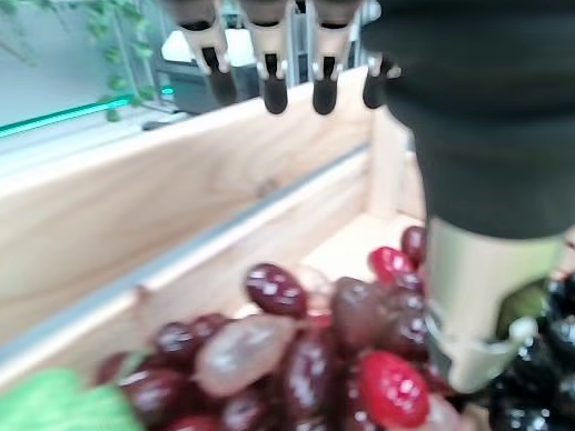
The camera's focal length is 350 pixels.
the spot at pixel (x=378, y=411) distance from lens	9.8 cm
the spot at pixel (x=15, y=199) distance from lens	13.3 cm
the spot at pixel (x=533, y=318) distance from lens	7.3 cm
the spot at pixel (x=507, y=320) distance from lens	7.3 cm
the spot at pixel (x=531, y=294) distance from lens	7.0 cm
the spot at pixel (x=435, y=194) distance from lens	6.7 cm
